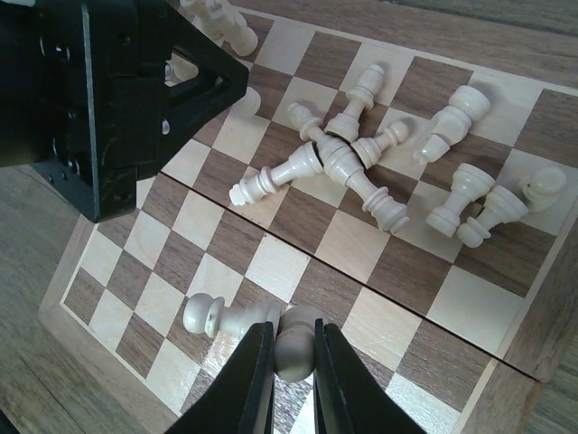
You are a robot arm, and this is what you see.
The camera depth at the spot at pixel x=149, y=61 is 10.0 centimeters.
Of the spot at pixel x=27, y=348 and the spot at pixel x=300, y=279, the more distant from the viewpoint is the spot at pixel x=27, y=348.
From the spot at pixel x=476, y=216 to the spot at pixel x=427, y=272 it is 3.3 centimeters.
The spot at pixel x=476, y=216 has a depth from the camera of 15.7 centimeters.
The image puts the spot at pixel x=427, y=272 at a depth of 16.5 centimeters.
